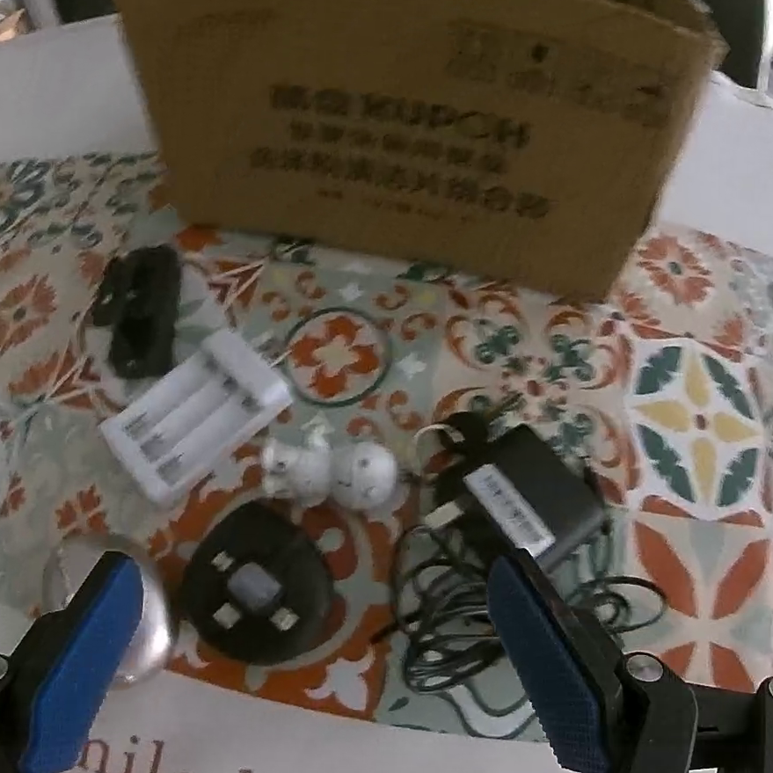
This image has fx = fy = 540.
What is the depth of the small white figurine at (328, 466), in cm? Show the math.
Real span ≈ 5.2 cm
Opposite edges: (261, 461), (399, 473)
Apparent span = sqrt((399 - 261)^2 + (473 - 461)^2) = 139 px
Depth = focal length * real span / apparent span = 540 * 5.2 / 139 = 20.2 cm
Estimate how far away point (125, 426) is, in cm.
22.9
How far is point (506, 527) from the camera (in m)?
0.175
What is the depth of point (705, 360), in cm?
23.1
